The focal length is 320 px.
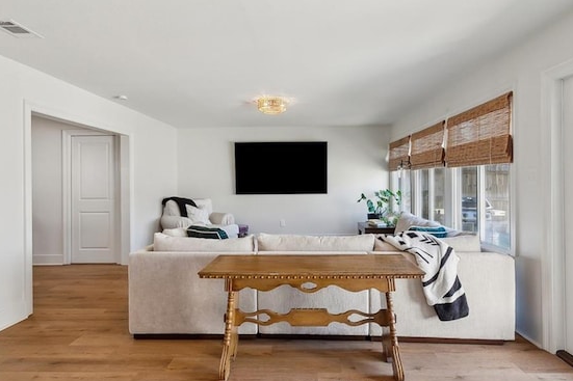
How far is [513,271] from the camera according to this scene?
2328 mm

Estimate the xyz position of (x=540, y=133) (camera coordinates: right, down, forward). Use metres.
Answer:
(1.78, -0.40, 2.22)

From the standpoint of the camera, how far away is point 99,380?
2038 mm

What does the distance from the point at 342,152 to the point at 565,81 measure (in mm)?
4148

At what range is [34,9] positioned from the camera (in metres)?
1.99

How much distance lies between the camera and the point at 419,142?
4426 millimetres

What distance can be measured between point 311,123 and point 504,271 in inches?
160

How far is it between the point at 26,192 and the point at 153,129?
8.65 ft

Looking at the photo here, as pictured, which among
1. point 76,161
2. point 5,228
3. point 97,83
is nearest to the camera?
point 5,228

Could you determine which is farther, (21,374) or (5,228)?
(5,228)

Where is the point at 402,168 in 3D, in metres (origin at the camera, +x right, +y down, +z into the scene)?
(1.88, -0.35, 5.15)

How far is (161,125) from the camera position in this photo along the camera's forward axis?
5701 mm

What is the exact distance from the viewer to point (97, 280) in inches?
161

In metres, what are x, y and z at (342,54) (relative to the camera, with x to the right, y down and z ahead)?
(0.46, -1.11, 2.62)

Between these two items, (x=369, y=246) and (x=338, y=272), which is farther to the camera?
(x=369, y=246)

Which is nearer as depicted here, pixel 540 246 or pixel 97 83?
pixel 540 246

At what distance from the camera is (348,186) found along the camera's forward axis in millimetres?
6194

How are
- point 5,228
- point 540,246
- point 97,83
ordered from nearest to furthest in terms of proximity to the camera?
point 540,246, point 5,228, point 97,83

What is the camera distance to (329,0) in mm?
1844

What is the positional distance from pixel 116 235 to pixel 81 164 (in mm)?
1180

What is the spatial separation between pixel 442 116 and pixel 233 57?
8.19ft

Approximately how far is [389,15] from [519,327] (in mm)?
2529

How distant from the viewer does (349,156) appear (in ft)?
20.3
